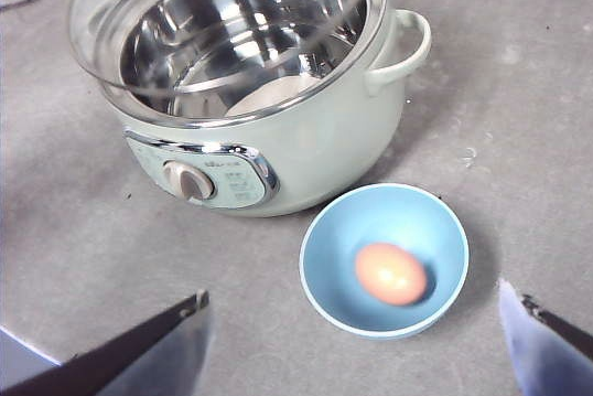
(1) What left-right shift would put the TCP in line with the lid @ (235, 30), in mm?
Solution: Left 122 mm
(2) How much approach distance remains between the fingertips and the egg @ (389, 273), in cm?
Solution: 20.7 cm
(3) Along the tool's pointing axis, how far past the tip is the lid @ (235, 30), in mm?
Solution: 405 mm
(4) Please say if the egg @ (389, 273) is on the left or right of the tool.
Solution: Right
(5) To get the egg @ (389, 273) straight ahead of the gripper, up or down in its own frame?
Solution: Down
